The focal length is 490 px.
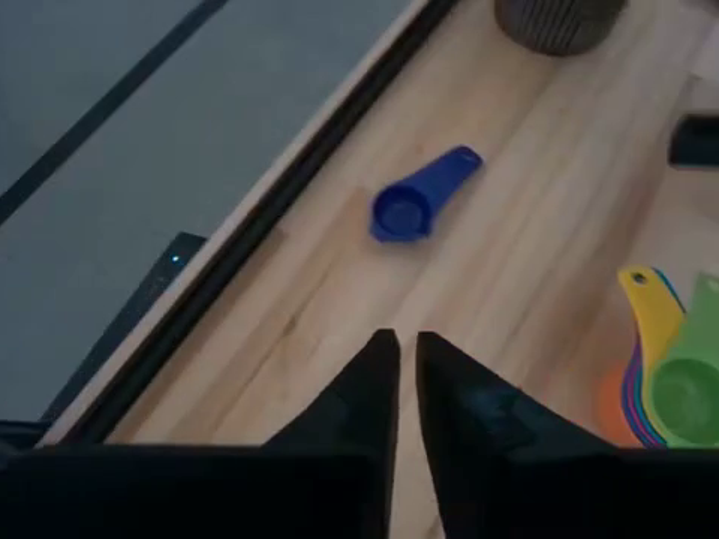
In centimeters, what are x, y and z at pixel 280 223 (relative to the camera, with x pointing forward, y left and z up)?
(43.7, 7.0, 4.1)

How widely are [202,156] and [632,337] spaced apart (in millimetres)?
1366

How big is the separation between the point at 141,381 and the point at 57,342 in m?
1.126

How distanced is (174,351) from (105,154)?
133.7 cm

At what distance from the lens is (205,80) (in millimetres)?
1592

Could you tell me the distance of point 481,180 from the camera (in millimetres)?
449

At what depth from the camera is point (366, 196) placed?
444 millimetres

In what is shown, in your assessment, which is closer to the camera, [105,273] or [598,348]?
[598,348]

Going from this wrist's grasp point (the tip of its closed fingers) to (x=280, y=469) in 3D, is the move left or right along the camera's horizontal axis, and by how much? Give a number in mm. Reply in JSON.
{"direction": "left", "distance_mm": 18}

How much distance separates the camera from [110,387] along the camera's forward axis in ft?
1.241

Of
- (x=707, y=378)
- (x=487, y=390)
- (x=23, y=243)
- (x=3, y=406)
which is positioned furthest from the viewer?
(x=23, y=243)

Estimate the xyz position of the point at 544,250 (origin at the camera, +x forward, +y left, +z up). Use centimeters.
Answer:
(42.2, -16.3, 1.7)

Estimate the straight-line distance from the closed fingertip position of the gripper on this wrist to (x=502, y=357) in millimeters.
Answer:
305

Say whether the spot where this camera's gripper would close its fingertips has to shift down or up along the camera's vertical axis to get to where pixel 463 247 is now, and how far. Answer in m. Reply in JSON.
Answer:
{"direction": "up", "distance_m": 0.039}

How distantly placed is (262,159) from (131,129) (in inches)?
17.18

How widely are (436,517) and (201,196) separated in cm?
127.5

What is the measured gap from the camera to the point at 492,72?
19.35 inches

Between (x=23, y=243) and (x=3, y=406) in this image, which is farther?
(x=23, y=243)

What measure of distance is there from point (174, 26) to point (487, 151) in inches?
63.23

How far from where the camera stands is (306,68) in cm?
160.4

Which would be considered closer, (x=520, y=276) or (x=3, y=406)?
(x=520, y=276)

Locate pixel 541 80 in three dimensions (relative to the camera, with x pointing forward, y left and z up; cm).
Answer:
(48.8, -18.5, 19.3)

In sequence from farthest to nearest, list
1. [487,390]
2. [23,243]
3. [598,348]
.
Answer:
[23,243], [598,348], [487,390]

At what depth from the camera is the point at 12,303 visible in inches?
52.89

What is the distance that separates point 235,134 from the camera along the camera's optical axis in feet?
4.977

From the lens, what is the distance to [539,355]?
0.391 metres

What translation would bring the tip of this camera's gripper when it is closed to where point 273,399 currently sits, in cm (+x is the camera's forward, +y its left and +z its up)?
(27.4, 8.0, -8.2)
